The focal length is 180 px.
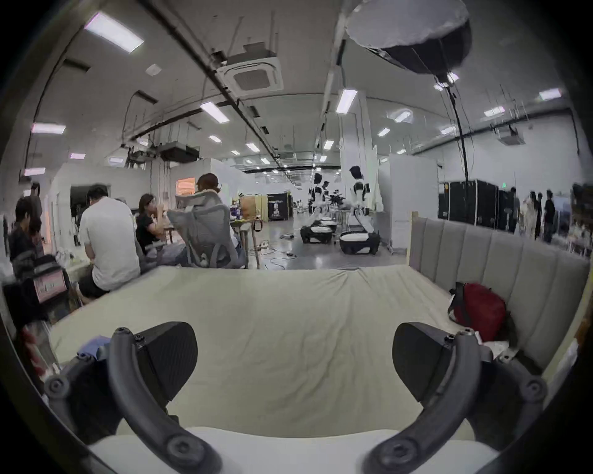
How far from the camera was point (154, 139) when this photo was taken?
4881 mm

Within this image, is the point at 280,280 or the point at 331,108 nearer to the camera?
the point at 280,280

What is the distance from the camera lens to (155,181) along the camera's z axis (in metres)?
5.654

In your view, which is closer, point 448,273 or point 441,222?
point 448,273

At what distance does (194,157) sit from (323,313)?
25.509ft

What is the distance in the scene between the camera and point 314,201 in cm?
369.4

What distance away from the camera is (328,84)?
3.357 meters

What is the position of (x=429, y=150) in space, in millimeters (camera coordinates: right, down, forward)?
(6174, -4044, 5955)

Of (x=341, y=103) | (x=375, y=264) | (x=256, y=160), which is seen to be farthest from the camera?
(x=256, y=160)

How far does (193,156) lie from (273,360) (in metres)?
7.810

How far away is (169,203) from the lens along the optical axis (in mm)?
6382

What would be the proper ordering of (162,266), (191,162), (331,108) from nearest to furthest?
1. (162,266)
2. (331,108)
3. (191,162)

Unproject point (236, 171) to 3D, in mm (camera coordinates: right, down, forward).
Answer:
(-2839, -3097, 7588)

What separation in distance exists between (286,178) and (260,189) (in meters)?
1.288

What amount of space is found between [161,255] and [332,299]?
1.750 metres

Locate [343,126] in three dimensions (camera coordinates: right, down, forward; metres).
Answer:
(1.632, -3.818, 5.159)

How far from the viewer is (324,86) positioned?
436.1 cm

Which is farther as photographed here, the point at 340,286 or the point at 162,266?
the point at 162,266

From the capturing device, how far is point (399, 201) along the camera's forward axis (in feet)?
8.748

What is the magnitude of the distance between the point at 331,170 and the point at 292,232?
4197mm

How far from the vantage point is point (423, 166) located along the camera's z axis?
243.0 cm

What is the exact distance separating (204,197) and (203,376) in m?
1.022

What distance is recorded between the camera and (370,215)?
3.106 m
